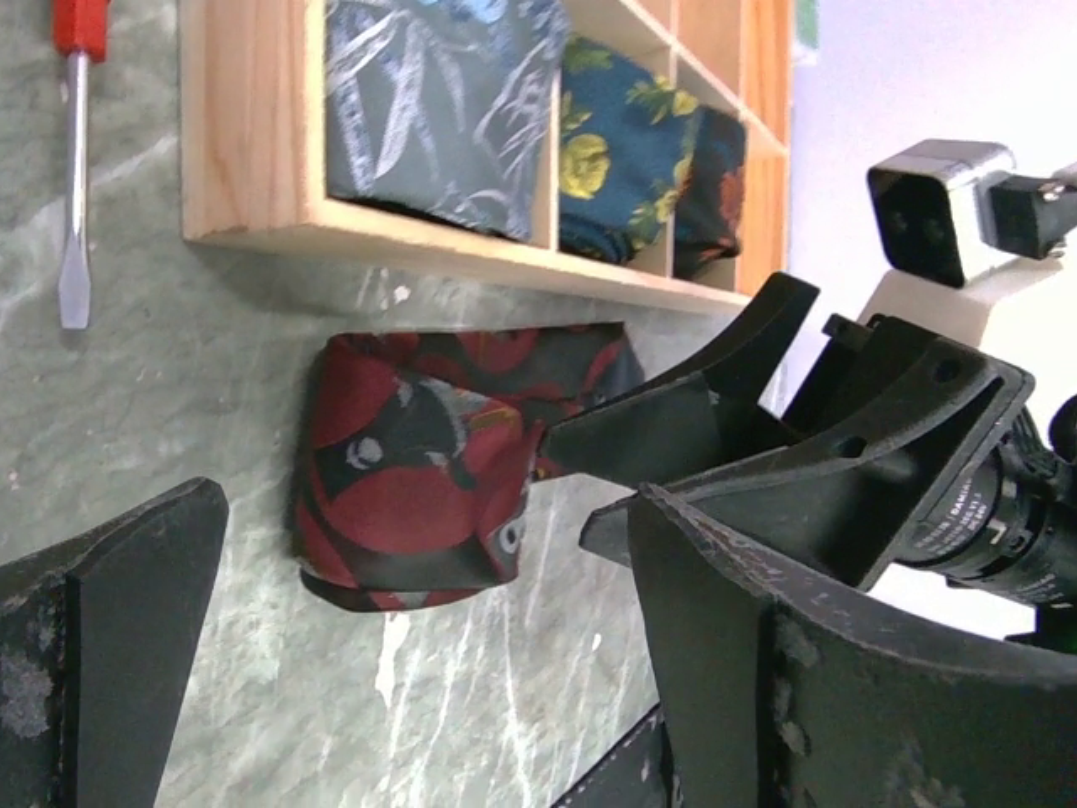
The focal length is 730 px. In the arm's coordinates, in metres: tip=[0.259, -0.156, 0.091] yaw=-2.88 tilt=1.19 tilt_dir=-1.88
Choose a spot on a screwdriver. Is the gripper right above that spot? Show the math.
Screwdriver: pixel (90, 49)
Where the gripper would land: (187, 471)
Gap right in the image ~ -0.037 m
Gap up in the image ~ 0.097 m
Image right, in the arm's axes = (cos(yaw), sin(yaw)) = (cos(-2.88), sin(-2.88)) = (-0.966, -0.259)
Image up, in the arm's axes = (-sin(yaw), cos(yaw)) = (0.259, -0.966)
Move = gap right * image right + gap up * image up = -0.037 * (-0.966, -0.259) + 0.097 * (0.259, -0.966) = (0.061, -0.084) m
Target = tip + move = (0.259, -0.156) + (0.061, -0.084) = (0.320, -0.240) m
Distance to move = sqrt(0.061**2 + (-0.084)**2) = 0.104 m
Lined up (within 0.02 m)? 0.104 >= 0.02, so no
